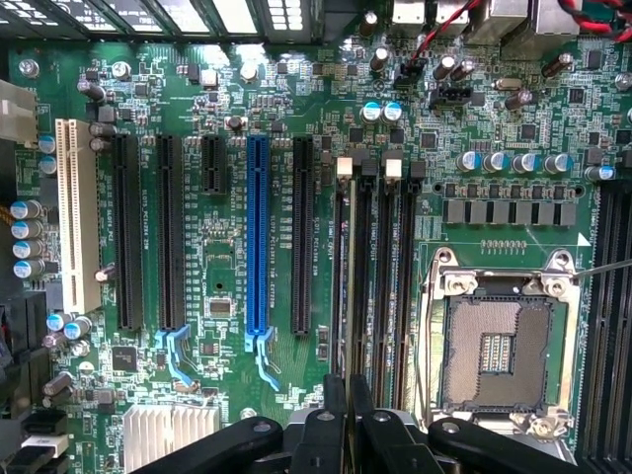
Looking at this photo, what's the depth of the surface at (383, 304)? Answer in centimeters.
18.7 centimeters
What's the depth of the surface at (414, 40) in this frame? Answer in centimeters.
17.5 centimeters
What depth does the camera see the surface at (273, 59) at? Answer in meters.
0.177 meters
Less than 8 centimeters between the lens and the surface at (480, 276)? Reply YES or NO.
NO
